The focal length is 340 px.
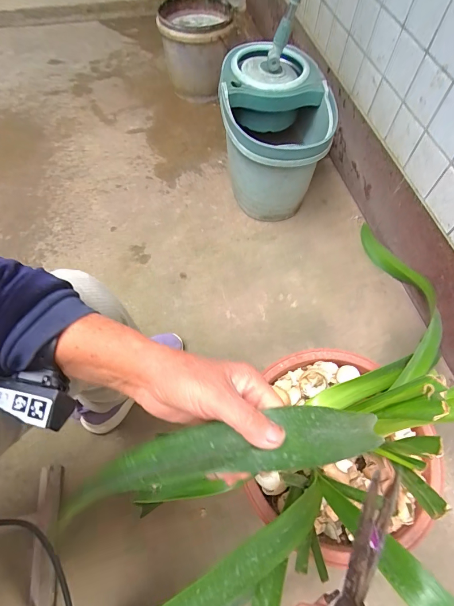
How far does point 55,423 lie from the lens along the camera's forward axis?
274 mm

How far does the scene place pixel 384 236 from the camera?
3.063 feet

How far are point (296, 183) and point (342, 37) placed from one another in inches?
22.05

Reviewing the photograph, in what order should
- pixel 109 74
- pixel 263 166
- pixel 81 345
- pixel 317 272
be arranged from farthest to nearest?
pixel 109 74, pixel 317 272, pixel 263 166, pixel 81 345

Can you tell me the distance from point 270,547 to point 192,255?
0.72 metres

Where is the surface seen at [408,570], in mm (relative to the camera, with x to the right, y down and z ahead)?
(178, 263, 334)

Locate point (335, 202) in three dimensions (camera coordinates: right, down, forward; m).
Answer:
(0.341, -0.316, 1.067)

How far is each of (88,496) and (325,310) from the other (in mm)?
669

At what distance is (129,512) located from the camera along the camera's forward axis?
2.096 ft

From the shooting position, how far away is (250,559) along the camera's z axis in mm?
324

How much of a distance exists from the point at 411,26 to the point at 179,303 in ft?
2.64

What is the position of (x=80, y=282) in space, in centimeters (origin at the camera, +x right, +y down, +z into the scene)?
(-16.0, -2.3, 37.1)

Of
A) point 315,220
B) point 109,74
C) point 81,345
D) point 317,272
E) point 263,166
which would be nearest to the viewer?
point 81,345

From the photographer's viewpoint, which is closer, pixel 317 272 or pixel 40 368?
pixel 40 368

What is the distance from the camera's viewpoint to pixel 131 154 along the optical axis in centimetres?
111.8

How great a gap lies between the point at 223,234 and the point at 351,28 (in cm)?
68.0

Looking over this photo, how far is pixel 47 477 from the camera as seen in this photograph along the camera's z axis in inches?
26.10

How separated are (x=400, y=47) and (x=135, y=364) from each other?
947mm

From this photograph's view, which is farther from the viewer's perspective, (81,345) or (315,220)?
(315,220)

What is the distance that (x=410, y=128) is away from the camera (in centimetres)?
78.7

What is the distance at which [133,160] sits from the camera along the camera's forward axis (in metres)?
1.12

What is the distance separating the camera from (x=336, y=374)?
0.59m

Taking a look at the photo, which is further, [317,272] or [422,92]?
[317,272]
